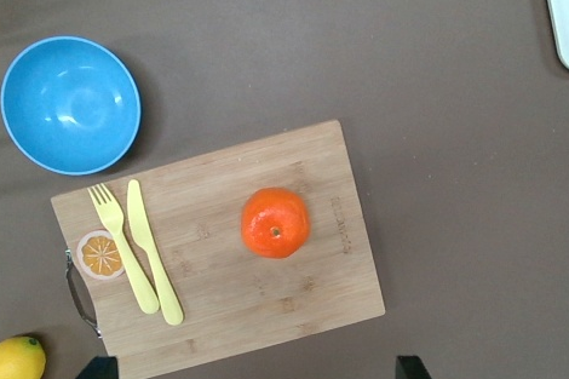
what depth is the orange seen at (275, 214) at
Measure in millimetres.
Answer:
Its depth is about 465 millimetres.
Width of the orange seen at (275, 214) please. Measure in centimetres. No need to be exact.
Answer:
Probably around 7 centimetres.
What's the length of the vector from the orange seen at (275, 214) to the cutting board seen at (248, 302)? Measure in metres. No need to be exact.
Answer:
0.14 metres or so.
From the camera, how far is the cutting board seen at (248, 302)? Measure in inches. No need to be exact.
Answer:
21 inches.
